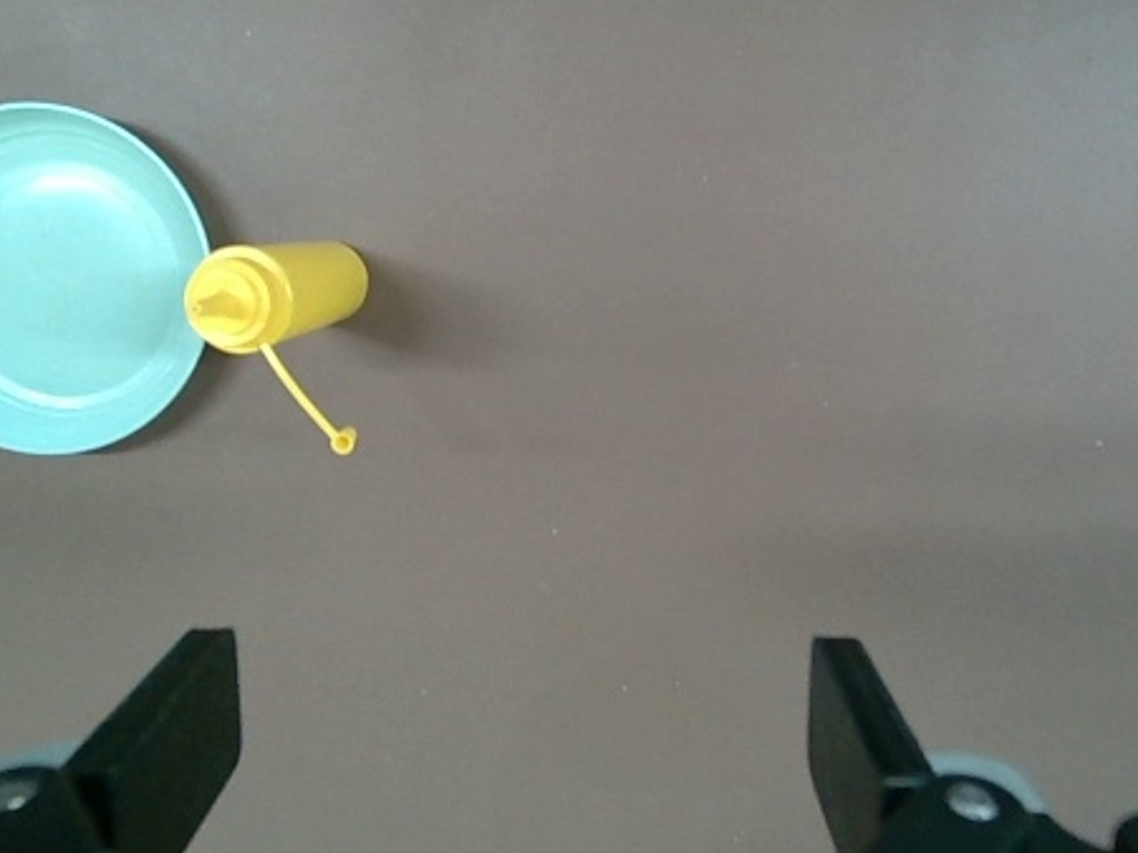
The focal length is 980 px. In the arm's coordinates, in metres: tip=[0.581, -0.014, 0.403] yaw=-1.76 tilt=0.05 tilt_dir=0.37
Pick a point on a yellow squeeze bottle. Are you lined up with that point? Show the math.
Yellow squeeze bottle: pixel (268, 296)
Spot straight below the gripper: (592, 356)
Gap right in the image ≈ -0.136 m
Gap up in the image ≈ 0.046 m
Image right, in the arm's axes = (cos(yaw), sin(yaw)) = (cos(-1.76), sin(-1.76)) = (-0.188, -0.982)
Image up, in the arm's axes = (-sin(yaw), cos(yaw)) = (0.982, -0.188)
Move = gap right · image right + gap up · image up = -0.136 · (-0.188, -0.982) + 0.046 · (0.982, -0.188) = (0.071, 0.125) m
Target = tip + move = (0.581, -0.014) + (0.071, 0.125) = (0.652, 0.111) m
Length of the move = √(0.071² + 0.125²) = 0.144 m
Lined up (within 0.02 m)? 0.144 ≥ 0.02, so no
